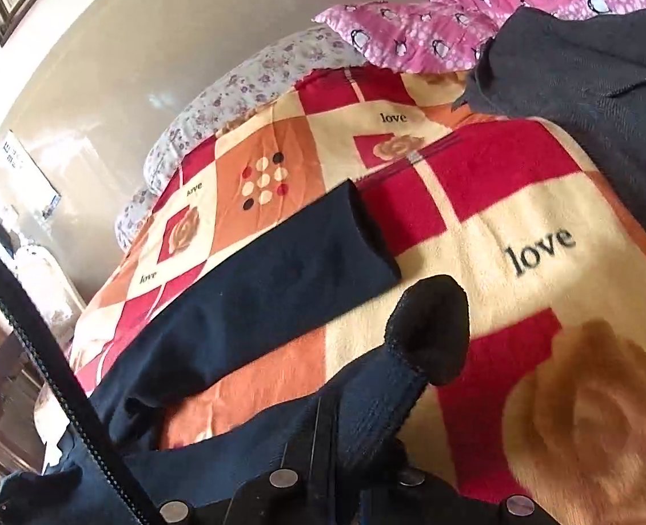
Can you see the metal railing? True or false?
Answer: false
